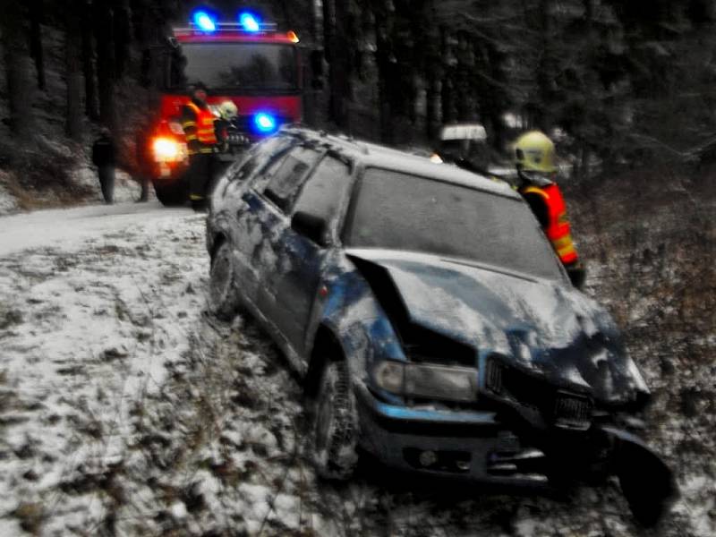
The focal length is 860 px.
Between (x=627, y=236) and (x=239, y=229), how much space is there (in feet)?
20.0

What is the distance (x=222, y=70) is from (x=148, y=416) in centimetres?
948

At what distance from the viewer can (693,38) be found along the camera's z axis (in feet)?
46.3

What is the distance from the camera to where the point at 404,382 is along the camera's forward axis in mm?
4168

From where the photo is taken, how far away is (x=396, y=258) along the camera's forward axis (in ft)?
16.7

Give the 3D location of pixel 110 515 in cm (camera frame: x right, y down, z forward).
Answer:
(-121, 121, 420)

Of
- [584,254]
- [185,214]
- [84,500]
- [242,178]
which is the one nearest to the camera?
[84,500]

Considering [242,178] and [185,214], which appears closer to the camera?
[242,178]

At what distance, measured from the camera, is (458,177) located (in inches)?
238

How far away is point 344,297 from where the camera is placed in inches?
189

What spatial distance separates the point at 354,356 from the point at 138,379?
2.03 meters

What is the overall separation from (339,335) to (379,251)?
0.77m

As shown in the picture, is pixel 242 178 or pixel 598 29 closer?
pixel 242 178

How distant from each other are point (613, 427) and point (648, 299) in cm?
448

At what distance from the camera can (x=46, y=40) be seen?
142 ft

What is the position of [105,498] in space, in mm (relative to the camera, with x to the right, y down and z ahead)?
(-1276, 1163, 4328)

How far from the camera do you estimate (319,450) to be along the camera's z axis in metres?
4.80

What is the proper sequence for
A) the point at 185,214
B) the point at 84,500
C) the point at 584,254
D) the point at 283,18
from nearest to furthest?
1. the point at 84,500
2. the point at 584,254
3. the point at 185,214
4. the point at 283,18

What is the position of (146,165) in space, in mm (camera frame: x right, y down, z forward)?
(-4145, -2025, 16797)

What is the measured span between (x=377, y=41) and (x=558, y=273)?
24074 mm

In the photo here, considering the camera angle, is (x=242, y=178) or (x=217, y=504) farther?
(x=242, y=178)

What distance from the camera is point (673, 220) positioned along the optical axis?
12.2m

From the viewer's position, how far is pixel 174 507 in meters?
4.38
